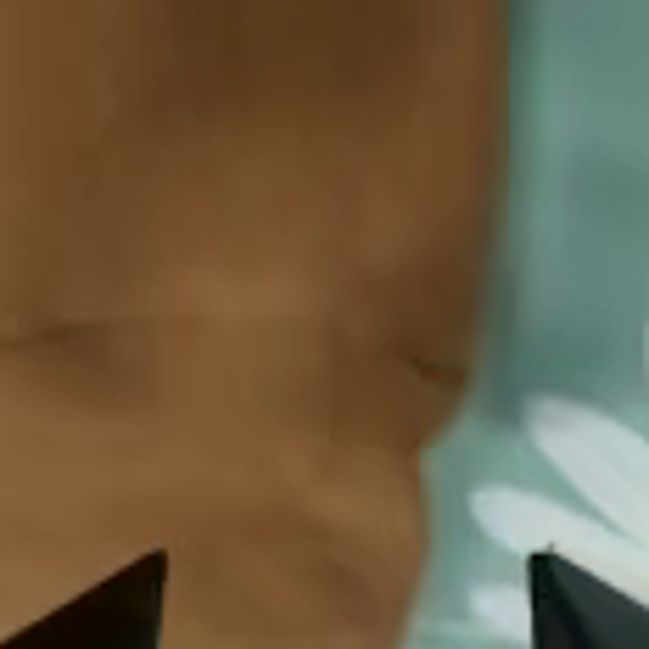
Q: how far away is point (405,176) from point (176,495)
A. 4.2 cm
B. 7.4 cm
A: B.
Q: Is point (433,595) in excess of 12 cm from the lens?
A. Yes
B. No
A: A.
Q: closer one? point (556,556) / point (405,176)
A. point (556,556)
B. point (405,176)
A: B.
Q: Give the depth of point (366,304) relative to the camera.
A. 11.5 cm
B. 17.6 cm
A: B.
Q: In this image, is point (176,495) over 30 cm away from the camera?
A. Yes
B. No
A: B.
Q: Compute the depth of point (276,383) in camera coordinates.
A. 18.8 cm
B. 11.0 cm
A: A.
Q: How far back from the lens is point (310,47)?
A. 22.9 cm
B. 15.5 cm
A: B.
